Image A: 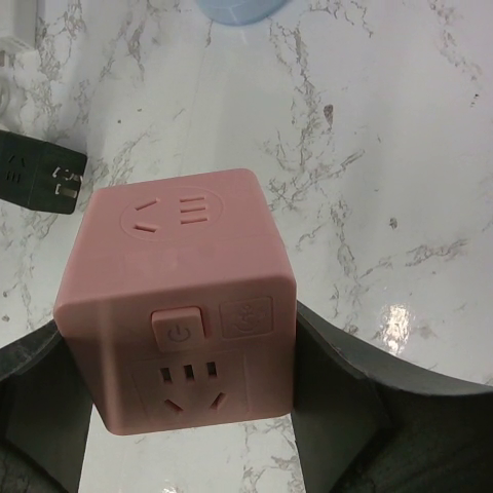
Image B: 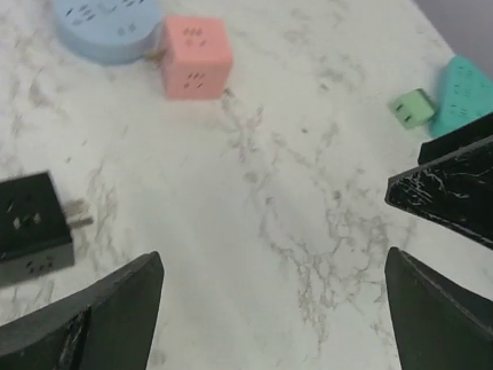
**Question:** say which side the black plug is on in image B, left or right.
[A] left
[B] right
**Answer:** A

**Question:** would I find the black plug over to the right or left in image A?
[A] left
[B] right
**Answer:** A

